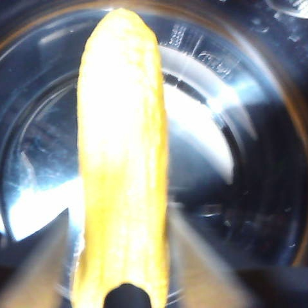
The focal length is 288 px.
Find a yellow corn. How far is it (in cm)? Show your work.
Location: (122, 147)
Opposite edges: (78, 157), (167, 157)
Size in pixels = 167 - 78 = 89 px
True size: about 3.4 cm
Depth = focal length * true size / size in pixels = 288 * 3.4 / 89 = 11.0 cm
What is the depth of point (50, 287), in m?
0.094
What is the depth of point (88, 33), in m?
0.150
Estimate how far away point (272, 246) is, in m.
0.166
